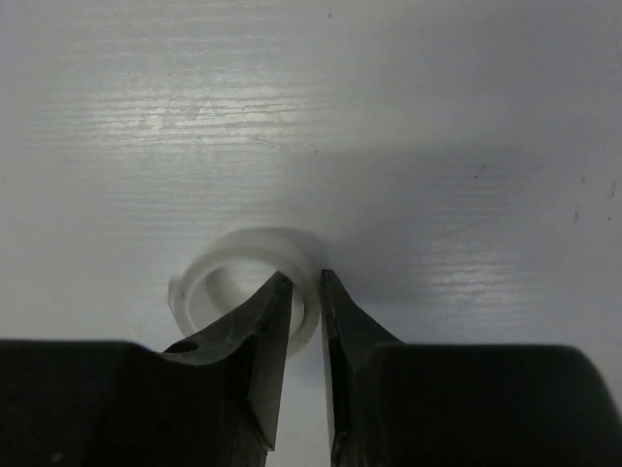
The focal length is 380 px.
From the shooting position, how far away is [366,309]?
0.330ft

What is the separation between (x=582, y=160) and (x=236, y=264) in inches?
5.06

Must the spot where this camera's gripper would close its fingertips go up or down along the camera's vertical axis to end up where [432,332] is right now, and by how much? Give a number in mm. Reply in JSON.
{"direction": "down", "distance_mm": 22}

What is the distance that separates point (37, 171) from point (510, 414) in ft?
0.561

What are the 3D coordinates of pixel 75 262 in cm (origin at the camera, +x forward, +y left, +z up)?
(15.5, 10.0, -1.3)

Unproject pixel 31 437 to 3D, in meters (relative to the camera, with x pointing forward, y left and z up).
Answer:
(0.030, 0.022, -0.016)

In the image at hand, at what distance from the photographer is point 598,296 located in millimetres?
144

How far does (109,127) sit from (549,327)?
184mm

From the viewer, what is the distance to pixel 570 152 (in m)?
0.128

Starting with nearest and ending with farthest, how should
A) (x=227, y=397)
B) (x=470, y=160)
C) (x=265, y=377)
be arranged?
1. (x=227, y=397)
2. (x=265, y=377)
3. (x=470, y=160)

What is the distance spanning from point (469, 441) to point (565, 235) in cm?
13.5

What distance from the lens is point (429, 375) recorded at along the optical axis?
0.035 m

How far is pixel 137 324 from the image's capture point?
6.40 inches

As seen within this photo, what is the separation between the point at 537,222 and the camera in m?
0.137

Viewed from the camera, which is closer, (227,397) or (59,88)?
(227,397)

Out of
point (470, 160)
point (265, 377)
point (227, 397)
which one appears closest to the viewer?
point (227, 397)

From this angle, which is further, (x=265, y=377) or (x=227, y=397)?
(x=265, y=377)

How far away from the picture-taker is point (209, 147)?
13.6 cm

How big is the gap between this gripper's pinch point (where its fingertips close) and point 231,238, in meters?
0.032

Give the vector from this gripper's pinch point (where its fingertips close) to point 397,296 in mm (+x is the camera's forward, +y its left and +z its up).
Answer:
(1, -37, -7)

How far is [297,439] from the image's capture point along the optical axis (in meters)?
0.177

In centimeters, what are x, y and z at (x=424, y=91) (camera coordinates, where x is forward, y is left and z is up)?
(12.5, -3.5, 4.6)

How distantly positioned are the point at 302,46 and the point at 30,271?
143 mm

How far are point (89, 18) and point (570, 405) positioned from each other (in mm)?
159

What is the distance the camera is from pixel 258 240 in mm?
144

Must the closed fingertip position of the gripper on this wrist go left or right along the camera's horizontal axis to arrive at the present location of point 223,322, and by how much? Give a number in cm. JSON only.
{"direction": "left", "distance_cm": 1.8}

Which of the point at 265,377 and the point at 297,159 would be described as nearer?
the point at 265,377
